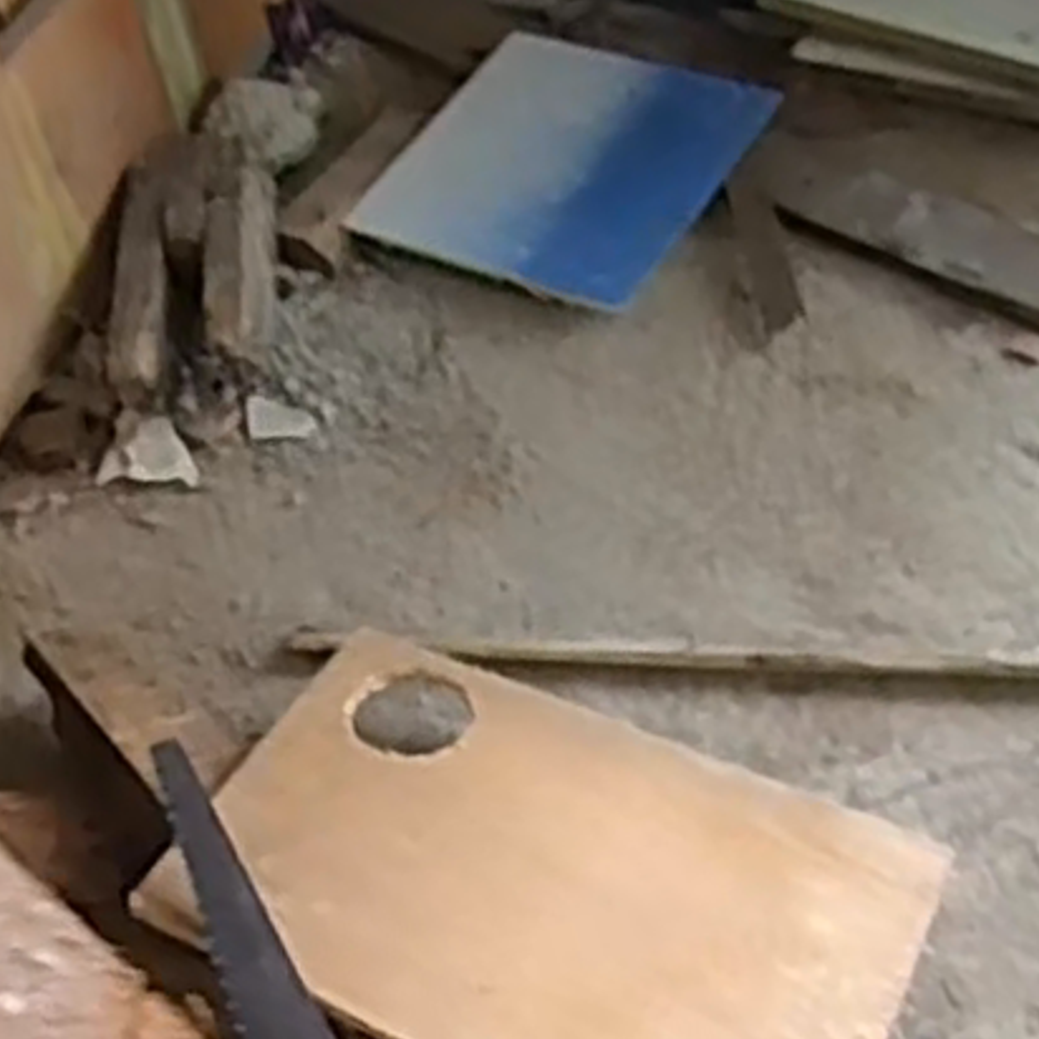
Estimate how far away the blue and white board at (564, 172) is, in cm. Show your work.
Edge pixels: (348, 227), (777, 93)
Actual size ≈ 32.1 cm
Size in the image = √((777 - 348)² + (227 - 93)²) = 449 px
Focal length ≈ 1710 px
Depth = focal length · actual size / size in the image = 1710 · 32.1 / 449 = 122.3 cm
